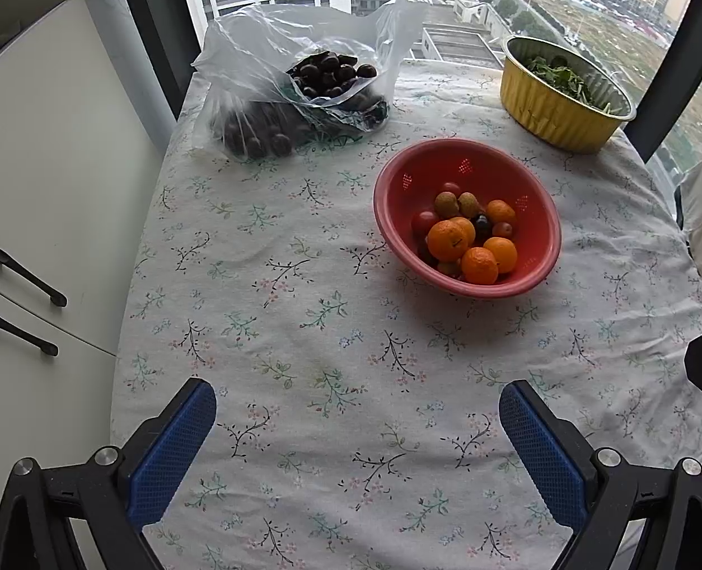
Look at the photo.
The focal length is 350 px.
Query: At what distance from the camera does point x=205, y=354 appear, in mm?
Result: Approximately 312 mm.
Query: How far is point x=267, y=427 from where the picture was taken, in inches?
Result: Depth: 11.2 in.
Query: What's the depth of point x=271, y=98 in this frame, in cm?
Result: About 34.1 cm from the camera.
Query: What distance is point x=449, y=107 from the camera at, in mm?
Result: Looks like 463 mm.
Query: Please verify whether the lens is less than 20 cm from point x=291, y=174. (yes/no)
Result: No.
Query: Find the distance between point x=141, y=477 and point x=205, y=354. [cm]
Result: The distance is about 26.7 cm.
